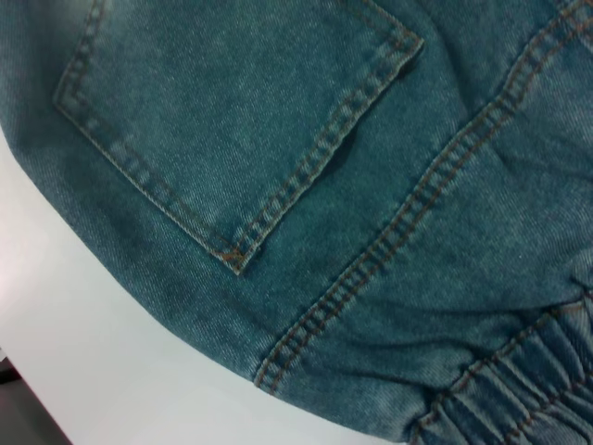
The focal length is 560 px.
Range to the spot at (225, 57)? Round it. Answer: About 23 cm
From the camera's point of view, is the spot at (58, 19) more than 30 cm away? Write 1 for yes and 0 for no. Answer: 0
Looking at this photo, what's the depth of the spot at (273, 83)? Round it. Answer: About 22 cm
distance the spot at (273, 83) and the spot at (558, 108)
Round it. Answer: About 10 cm
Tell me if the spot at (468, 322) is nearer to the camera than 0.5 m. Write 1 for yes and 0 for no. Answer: 1
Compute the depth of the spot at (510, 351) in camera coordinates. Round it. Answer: About 20 cm
